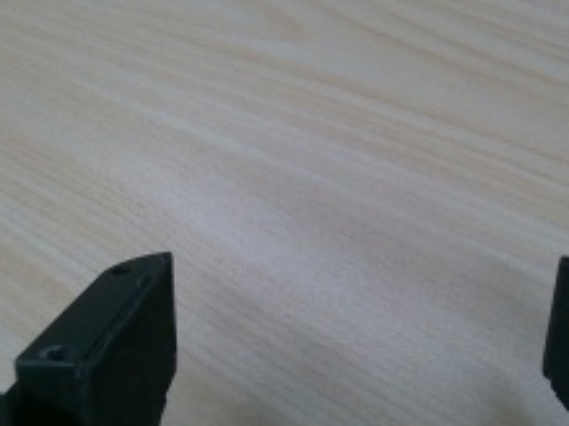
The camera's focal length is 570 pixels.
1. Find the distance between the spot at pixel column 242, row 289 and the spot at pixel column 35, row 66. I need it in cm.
~10.8 centimetres
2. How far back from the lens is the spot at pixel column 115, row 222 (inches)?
Roughly 5.8 inches.
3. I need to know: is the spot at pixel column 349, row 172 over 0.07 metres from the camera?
Yep.
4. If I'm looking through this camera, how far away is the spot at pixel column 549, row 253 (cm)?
It's about 12.9 centimetres away.
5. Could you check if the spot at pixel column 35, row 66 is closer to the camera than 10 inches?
Yep.
